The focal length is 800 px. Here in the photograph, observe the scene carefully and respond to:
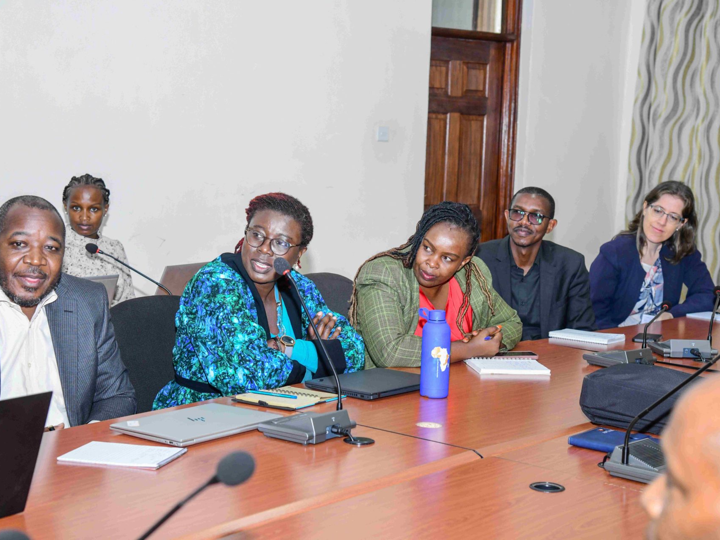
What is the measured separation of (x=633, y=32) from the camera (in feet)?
20.8

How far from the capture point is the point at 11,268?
2.02 meters

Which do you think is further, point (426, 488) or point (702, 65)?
point (702, 65)

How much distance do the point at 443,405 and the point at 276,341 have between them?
63cm

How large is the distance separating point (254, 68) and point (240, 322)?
2.80 metres

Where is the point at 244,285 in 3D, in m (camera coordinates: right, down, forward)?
(-0.35, 0.05, 2.41)

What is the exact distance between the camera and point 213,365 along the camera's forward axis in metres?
2.22

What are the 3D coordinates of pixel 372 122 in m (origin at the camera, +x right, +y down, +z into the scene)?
(0.08, -0.95, 5.17)

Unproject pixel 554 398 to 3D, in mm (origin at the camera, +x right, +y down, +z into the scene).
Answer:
(518, 342, 2148)

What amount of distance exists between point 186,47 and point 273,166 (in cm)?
84

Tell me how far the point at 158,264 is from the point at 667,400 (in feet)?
10.8

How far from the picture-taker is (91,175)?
13.8 ft

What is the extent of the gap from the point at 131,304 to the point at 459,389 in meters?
1.01

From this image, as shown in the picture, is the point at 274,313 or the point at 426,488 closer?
the point at 426,488

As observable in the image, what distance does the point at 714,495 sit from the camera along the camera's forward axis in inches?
21.4

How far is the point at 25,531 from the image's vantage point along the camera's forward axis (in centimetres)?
120

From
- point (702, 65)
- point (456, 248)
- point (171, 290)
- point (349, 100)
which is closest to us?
point (456, 248)

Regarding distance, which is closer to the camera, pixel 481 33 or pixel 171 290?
pixel 171 290

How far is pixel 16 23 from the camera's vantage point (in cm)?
397

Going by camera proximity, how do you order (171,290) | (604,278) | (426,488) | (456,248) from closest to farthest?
(426,488)
(456,248)
(171,290)
(604,278)

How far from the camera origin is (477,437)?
1.76 m

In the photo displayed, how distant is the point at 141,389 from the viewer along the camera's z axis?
7.78 feet

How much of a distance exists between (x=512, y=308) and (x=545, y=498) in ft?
6.79
